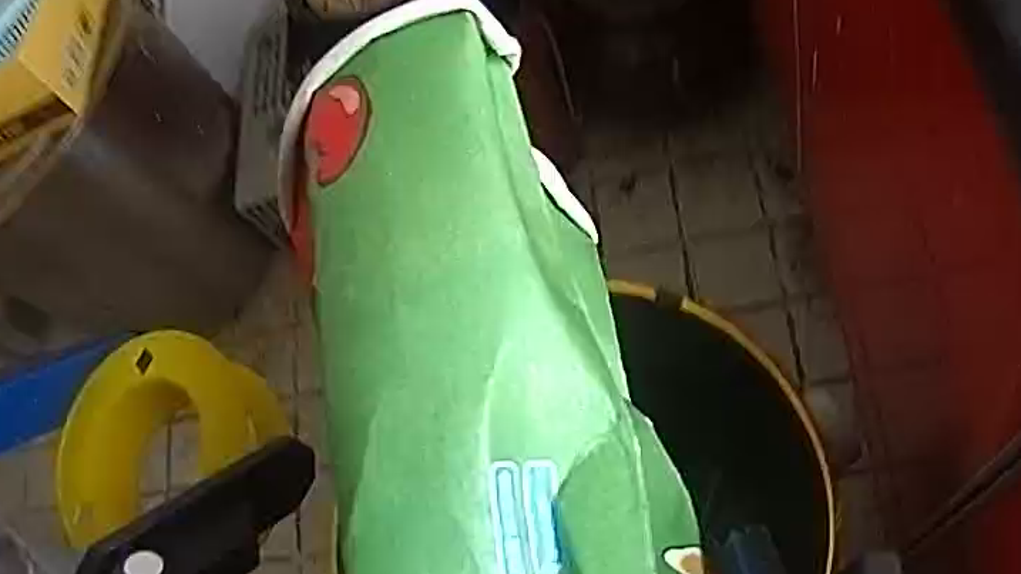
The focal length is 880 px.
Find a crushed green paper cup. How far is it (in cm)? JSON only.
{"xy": [493, 435], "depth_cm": 9.9}
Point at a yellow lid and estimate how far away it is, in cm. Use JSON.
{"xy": [151, 422], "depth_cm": 19.6}
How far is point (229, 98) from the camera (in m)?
1.04
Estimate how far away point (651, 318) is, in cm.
43.4
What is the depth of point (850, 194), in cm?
57.4
